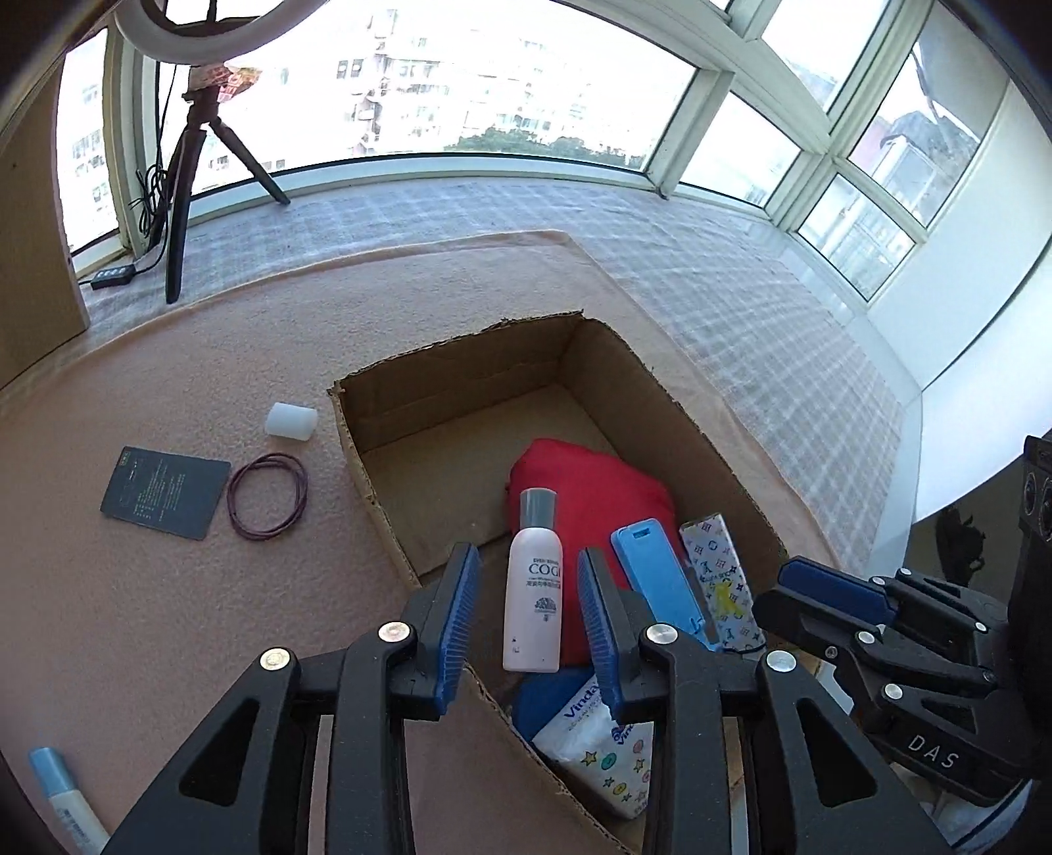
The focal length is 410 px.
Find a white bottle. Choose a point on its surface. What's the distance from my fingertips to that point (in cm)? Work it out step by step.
Where the fingertips would meet: at (527, 555), depth: about 13.1 cm
White bottle: at (534, 592), depth: about 11.4 cm
Ahead = object depth - fingertip depth = 11.4 - 13.1 = -1.7 cm
Right of the fingertips: about 0.2 cm
Down from the fingertips: about 0.7 cm
Straight-line distance = sqrt(ahead^2 + right^2 + down^2) = sqrt((-1.7)^2 + 0.2^2 + 0.7^2) = 1.8 cm
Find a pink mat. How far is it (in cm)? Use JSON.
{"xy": [198, 369], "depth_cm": 21.4}
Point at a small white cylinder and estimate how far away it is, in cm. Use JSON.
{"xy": [291, 421], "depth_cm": 20.9}
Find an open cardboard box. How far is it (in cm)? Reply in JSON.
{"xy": [632, 369], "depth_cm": 23.9}
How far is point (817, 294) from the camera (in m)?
0.74
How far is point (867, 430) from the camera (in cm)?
46.4
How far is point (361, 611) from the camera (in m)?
0.18
